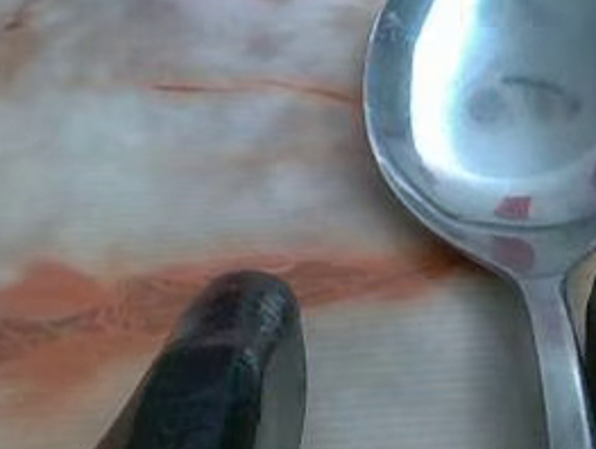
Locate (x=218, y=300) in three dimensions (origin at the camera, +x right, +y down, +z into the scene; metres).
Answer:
(-0.009, 0.008, 0.100)

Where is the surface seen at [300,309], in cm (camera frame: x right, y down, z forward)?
(0.0, 1.0, 10.7)

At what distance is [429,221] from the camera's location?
0.12m

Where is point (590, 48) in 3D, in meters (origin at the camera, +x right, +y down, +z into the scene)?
(0.044, -0.026, 0.136)

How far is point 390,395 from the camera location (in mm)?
104

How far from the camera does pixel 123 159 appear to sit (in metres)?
0.14

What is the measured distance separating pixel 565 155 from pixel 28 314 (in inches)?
3.03

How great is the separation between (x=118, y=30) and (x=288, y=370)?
0.09 meters

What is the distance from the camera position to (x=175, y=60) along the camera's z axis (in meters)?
0.15

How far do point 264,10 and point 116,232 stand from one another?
51 mm

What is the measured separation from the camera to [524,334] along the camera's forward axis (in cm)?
10.7

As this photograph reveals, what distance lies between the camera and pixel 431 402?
0.336ft

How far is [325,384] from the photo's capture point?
0.11m

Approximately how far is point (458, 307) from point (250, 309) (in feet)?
0.09

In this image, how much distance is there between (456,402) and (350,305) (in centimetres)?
1.9

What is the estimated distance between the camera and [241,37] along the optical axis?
0.15m

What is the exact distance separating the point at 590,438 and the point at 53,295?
7.1 centimetres

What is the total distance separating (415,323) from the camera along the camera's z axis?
0.11 m
